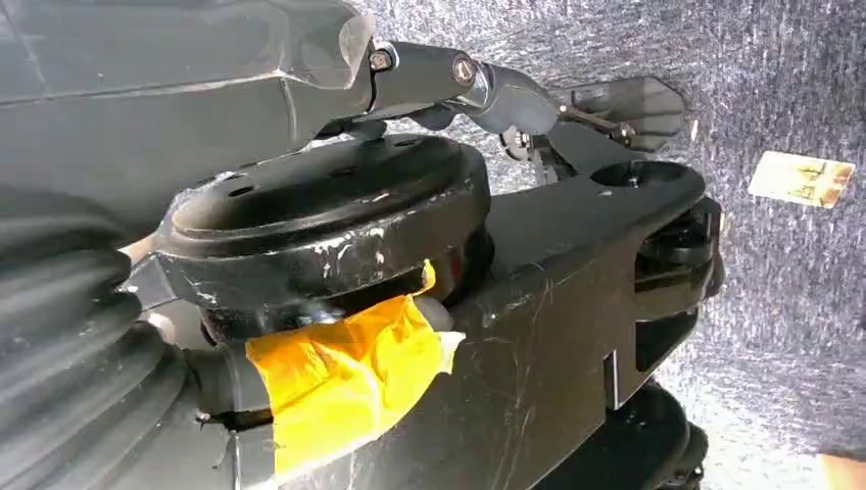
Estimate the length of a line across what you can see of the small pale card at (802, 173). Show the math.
Actual size ≈ 5.9 cm
Edge pixels: (797, 203), (805, 156)
Size in pixels = √((805 − 797)² + (203 − 156)²) = 48 px
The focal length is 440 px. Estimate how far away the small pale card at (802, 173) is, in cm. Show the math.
Distance from the camera = focal length × actual size ÷ size in pixels = 440 × 5.9 ÷ 48 = 54.1 cm
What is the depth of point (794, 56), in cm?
49.4
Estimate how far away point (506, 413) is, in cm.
16.2
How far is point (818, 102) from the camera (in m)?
0.505
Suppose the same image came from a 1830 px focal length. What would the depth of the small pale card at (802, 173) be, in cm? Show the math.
Distance from the camera = focal length × actual size ÷ size in pixels = 1830 × 5.9 ÷ 48 = 224.9 cm
